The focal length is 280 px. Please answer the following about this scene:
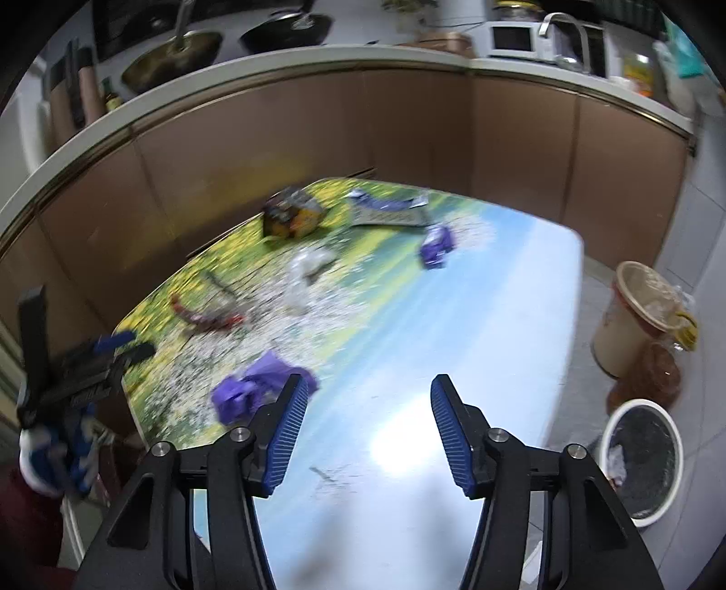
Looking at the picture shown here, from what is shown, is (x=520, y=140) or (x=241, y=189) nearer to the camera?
(x=241, y=189)

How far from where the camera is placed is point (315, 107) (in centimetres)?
53.4

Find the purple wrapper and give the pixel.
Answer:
(259, 390)

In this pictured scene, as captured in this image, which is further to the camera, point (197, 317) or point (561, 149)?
point (561, 149)

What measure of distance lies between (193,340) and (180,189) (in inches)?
13.98

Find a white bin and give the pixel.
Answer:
[642, 459]

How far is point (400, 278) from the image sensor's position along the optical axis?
0.326 m

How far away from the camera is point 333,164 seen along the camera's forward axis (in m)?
0.661

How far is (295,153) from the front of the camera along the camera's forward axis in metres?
0.576

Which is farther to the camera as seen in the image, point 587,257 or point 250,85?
point 587,257

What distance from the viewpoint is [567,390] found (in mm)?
616

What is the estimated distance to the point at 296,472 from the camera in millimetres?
183

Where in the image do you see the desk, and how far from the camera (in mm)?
(499, 327), 256 mm

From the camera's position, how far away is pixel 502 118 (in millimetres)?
826

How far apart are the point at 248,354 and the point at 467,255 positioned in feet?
0.941

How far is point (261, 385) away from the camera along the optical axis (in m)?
0.209

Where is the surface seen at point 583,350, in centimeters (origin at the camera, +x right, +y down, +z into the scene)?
(68.1, 13.1, 69.1)

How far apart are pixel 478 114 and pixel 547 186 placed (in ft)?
1.355

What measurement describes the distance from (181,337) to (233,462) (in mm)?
318

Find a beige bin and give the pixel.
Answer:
(635, 313)

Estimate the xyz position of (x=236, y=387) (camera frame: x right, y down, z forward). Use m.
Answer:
(-0.102, 0.061, 0.194)
